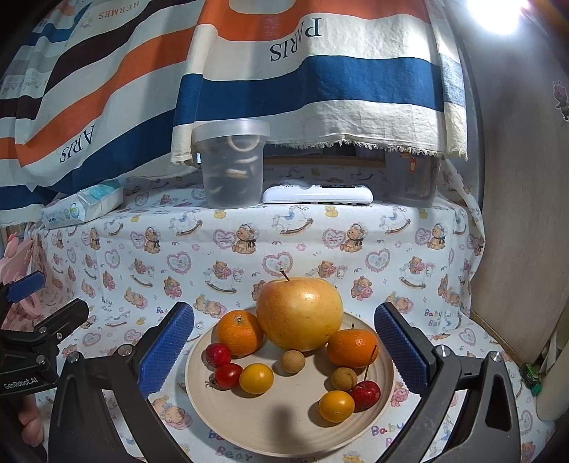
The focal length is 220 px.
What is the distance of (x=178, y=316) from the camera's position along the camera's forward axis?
8.9 centimetres

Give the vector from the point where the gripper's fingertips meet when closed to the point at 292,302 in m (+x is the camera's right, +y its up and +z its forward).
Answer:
(0.005, -0.019, 0.059)

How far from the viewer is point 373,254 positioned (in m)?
0.269

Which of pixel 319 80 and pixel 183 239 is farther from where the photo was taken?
pixel 183 239

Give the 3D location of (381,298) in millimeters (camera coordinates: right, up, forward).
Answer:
(134, -81, 275)

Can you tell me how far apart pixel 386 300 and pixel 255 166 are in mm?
250

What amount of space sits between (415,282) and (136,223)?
1.305 feet

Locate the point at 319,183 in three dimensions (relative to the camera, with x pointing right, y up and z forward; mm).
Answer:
(56, 91, 341)

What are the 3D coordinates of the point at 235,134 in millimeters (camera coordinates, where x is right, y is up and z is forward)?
(-55, 118, 220)

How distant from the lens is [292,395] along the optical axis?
0.160 m

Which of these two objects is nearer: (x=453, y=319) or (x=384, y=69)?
(x=384, y=69)

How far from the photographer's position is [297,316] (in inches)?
7.25

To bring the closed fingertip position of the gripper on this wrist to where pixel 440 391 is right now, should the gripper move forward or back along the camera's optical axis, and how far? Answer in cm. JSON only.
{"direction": "back", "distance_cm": 8.8}

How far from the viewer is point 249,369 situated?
16.3 cm

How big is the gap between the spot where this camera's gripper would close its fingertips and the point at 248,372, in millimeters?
89

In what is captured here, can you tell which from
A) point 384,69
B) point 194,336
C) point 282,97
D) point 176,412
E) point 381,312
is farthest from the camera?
point 282,97

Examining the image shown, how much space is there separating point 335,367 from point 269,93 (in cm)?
36.8

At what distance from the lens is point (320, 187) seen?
0.269 m

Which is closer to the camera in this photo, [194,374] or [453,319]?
[194,374]

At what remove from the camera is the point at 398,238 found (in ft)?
0.855

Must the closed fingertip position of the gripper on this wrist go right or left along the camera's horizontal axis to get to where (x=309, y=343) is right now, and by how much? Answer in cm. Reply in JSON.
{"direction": "right", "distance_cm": 2.2}

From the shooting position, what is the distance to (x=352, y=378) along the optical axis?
156mm

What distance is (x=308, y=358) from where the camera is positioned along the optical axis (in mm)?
203

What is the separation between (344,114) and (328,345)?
9.41 inches

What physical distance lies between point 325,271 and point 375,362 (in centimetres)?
13.0

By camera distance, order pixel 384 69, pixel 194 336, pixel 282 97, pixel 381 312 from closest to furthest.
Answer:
pixel 381 312
pixel 384 69
pixel 194 336
pixel 282 97

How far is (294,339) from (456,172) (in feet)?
1.094
